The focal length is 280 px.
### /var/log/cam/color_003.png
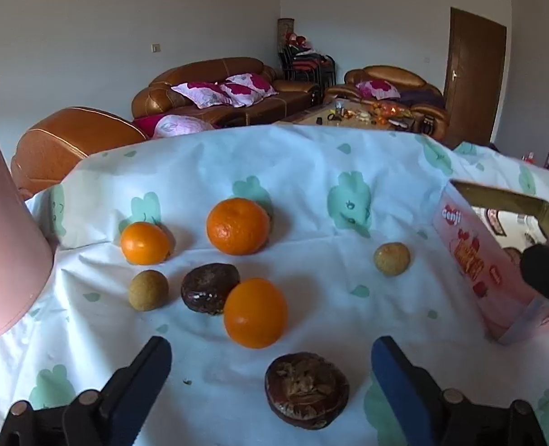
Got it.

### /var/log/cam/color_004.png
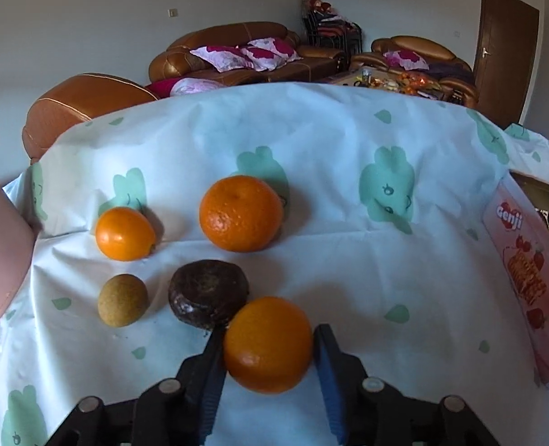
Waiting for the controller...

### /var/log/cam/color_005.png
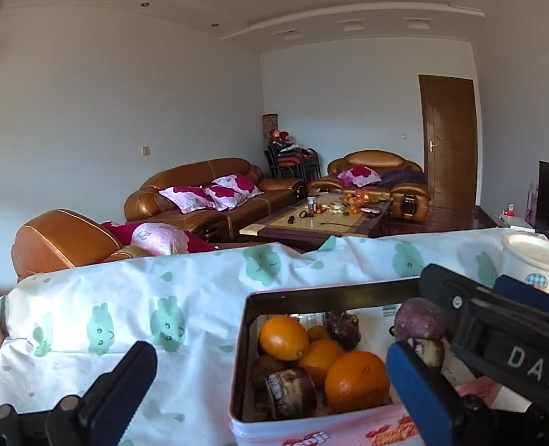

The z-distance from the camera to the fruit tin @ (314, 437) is 5 inches.
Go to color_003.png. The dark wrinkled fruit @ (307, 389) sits 4 inches from the camera.
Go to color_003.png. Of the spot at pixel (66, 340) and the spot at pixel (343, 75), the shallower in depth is the spot at pixel (66, 340).
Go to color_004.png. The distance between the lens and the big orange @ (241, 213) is 6 inches.
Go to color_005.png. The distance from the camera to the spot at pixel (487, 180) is 126 inches.
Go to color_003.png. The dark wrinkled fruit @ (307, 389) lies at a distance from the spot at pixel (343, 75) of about 179 inches.
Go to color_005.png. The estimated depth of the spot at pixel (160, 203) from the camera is 94 inches.
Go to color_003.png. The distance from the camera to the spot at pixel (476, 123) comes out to 128 inches.
